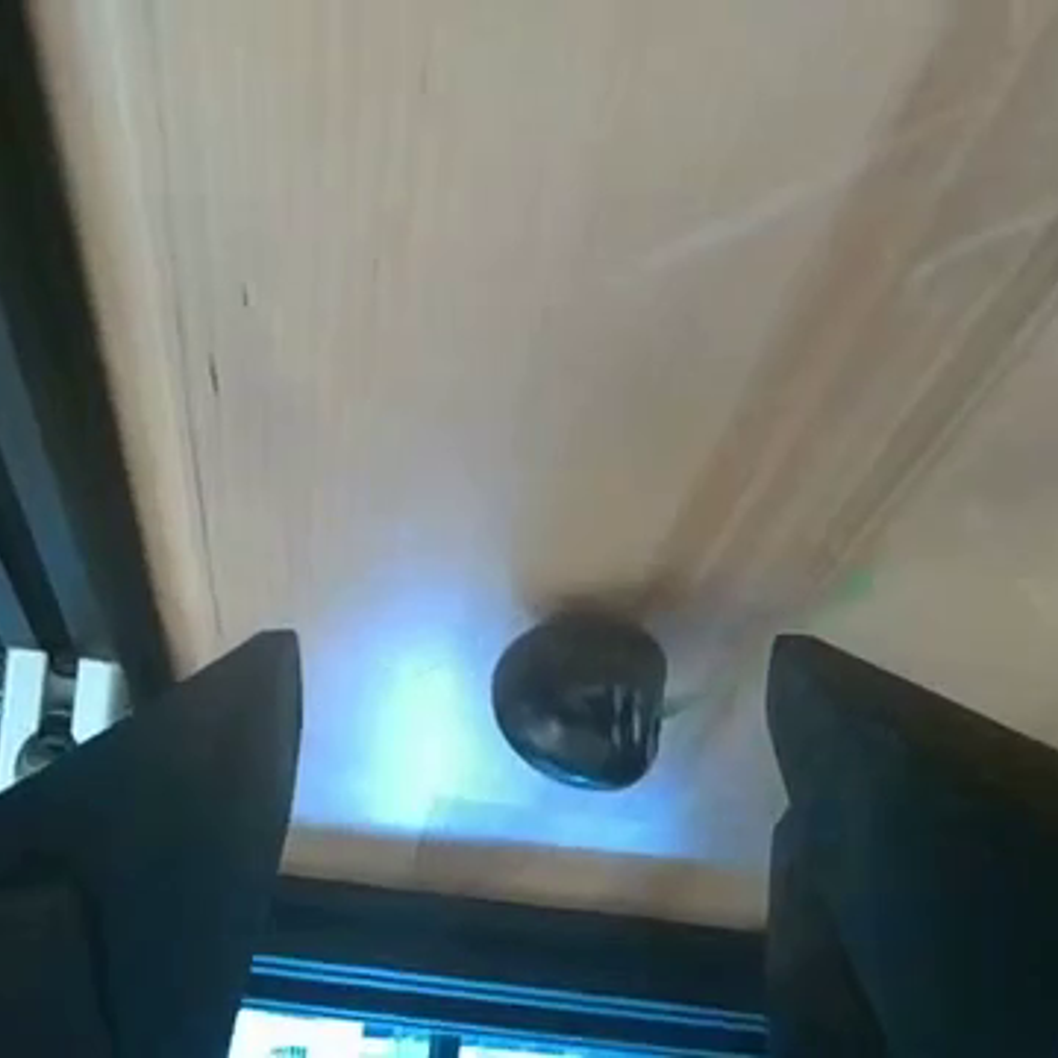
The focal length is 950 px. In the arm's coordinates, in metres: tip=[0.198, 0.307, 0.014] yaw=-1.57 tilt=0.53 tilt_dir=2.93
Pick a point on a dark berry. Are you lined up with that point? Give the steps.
Dark berry: pixel (580, 700)
Going straight down, the gripper lands at: (574, 546)
Error right in the image ≈ 0.003 m
Error up in the image ≈ -0.014 m
Image right, in the arm's axes = (cos(yaw), sin(yaw)) = (cos(-1.57), sin(-1.57)) = (0.001, -1.000)
Image up, in the arm's axes = (-sin(yaw), cos(yaw)) = (1.000, 0.001)
Move = error right × image right + error up × image up = 0.003 × (0.001, -1.000) + (-0.014) × (1.000, 0.001) = (-0.014, -0.003) m
New position = tip + move = (0.198, 0.307) + (-0.014, -0.003) = (0.184, 0.304) m
Length of the move = √((-0.014)² + (-0.003)²) = 0.014 m
Lined up (within 0.02 m)? 0.014 < 0.02, so yes
